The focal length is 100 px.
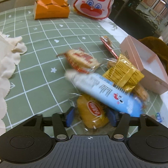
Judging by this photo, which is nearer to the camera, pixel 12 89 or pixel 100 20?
pixel 12 89

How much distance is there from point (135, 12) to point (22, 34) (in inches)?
87.04

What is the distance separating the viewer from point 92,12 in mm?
403

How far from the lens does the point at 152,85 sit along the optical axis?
267mm

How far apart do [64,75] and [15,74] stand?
0.359ft

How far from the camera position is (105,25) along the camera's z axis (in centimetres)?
45.1

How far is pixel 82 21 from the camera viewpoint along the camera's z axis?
37.5 cm

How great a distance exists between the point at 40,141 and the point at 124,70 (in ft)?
0.678

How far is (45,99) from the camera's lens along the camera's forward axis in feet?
0.548

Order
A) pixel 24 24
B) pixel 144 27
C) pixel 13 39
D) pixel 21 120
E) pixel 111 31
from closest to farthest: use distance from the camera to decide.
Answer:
1. pixel 21 120
2. pixel 13 39
3. pixel 24 24
4. pixel 111 31
5. pixel 144 27

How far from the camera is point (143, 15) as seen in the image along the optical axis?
4.551 ft

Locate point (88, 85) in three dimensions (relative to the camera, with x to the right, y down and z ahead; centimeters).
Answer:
(0.7, 0.2, 14.4)

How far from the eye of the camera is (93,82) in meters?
0.147

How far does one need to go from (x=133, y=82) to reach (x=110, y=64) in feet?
0.254

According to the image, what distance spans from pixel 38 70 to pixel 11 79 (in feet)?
0.212

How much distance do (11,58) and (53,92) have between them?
13.4 cm

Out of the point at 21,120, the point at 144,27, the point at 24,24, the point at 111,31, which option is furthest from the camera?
the point at 144,27

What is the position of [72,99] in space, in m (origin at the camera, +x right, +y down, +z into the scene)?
(-0.023, 0.030, 0.185)

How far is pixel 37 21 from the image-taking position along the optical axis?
0.285 metres

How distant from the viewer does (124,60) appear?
0.690ft

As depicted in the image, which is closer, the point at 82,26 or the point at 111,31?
the point at 82,26

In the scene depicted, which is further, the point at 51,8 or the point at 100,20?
the point at 100,20

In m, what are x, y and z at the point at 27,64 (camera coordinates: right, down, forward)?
(-0.128, -0.045, 0.187)
